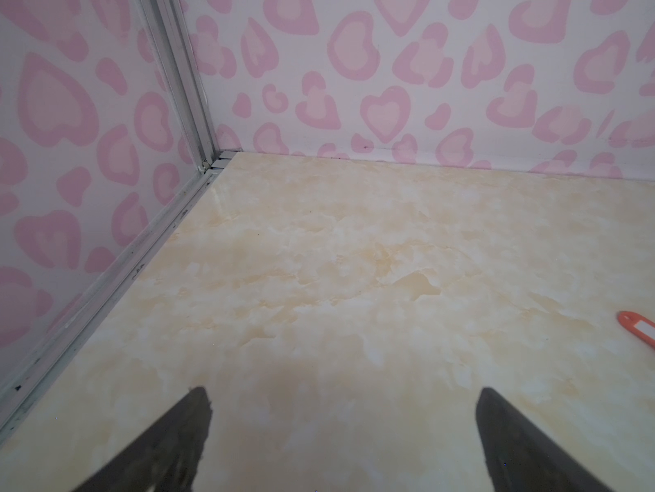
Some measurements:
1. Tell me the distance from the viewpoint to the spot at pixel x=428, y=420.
Around 17.8 centimeters
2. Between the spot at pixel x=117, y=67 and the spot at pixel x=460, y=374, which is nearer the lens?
The spot at pixel x=460, y=374
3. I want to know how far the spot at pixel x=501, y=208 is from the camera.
Around 33.2 centimeters
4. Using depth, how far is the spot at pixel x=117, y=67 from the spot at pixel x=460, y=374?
Around 45.7 centimeters
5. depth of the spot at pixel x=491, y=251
Around 28.3 centimeters
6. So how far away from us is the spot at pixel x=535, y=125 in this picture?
Around 38.1 centimeters
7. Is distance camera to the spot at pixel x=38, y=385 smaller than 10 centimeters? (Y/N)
N
